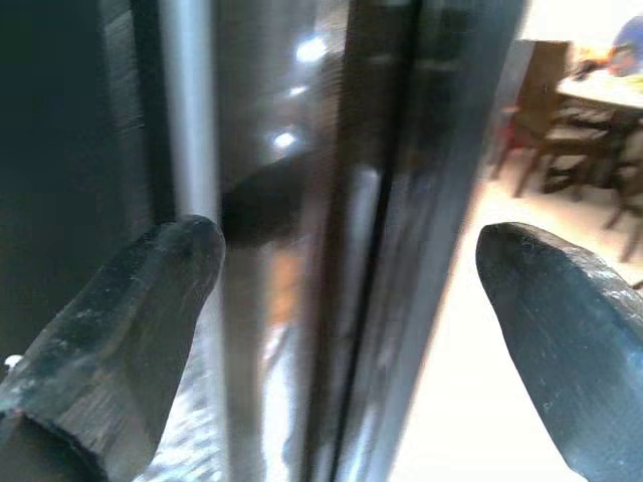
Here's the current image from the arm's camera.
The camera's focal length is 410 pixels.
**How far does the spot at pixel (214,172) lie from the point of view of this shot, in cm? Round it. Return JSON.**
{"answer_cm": 9}

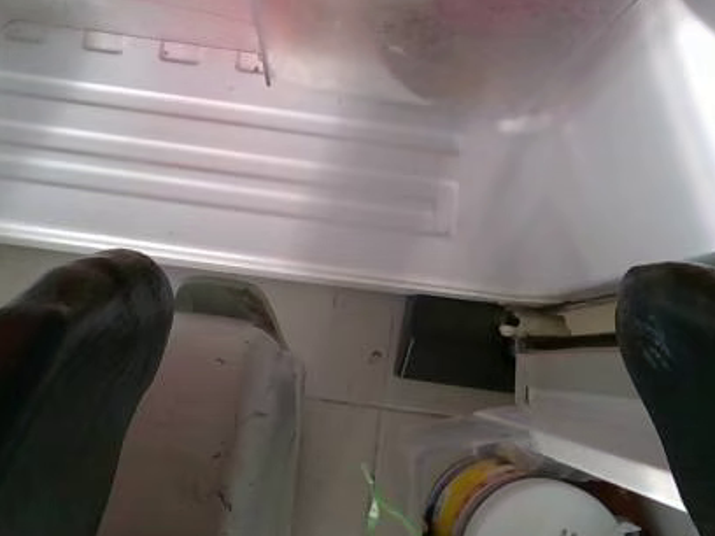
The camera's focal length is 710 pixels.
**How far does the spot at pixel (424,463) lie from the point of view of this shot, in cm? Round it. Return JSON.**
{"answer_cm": 57}

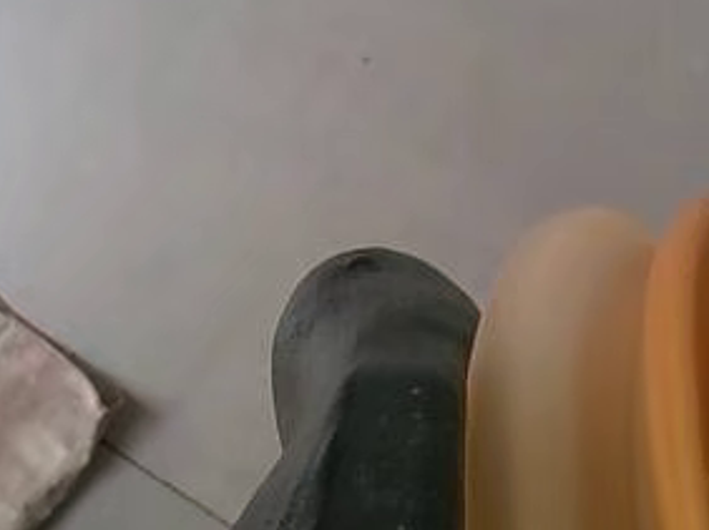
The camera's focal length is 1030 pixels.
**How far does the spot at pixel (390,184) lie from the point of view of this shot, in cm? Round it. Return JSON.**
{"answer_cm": 64}

